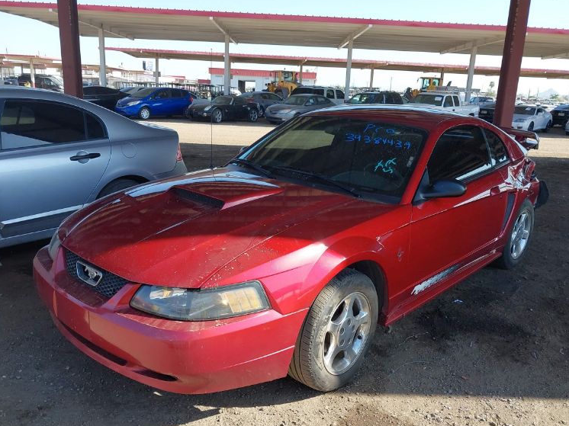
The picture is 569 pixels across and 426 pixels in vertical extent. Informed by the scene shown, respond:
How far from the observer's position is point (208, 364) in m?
2.18

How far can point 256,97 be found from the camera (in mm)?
26391

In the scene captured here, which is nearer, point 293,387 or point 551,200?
point 293,387

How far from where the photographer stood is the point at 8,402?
261 cm

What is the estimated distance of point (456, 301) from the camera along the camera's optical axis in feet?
13.2

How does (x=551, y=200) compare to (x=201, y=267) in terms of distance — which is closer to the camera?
(x=201, y=267)

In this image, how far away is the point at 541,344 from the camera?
11.2 ft

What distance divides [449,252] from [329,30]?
25.9m

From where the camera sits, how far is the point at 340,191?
3.15 m

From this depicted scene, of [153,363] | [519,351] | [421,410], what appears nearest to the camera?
[153,363]

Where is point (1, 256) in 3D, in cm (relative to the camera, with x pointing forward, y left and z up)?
(466, 272, -42)

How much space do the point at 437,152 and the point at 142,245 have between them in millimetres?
2119

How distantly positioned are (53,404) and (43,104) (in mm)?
2794

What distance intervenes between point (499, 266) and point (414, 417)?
8.45 ft

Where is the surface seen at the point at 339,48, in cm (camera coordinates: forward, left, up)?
(3531, -398, 1185)

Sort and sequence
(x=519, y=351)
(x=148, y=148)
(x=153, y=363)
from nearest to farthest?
(x=153, y=363)
(x=519, y=351)
(x=148, y=148)

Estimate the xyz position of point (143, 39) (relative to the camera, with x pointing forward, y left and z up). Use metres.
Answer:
(35.86, 10.30, 12.71)

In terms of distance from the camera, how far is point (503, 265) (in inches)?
183

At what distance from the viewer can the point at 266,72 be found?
8040 centimetres

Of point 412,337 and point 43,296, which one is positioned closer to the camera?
point 43,296

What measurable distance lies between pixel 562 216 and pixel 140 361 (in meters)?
6.59

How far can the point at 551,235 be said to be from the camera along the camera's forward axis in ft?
19.6

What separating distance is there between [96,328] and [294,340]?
96 centimetres
